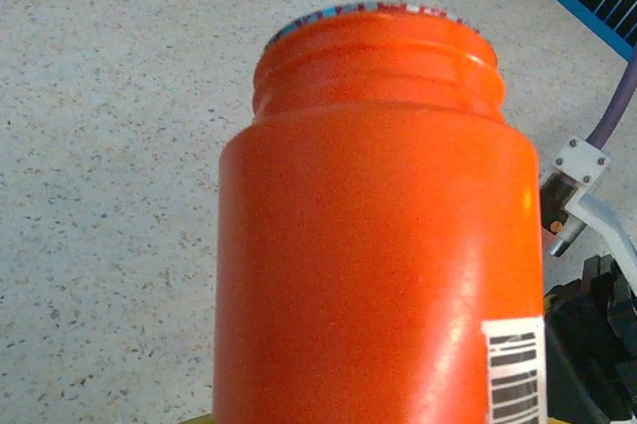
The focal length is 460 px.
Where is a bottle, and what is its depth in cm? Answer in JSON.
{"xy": [372, 317], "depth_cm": 5.3}
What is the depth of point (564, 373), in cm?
21.7
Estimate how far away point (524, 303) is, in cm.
6.0
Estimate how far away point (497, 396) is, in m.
0.06
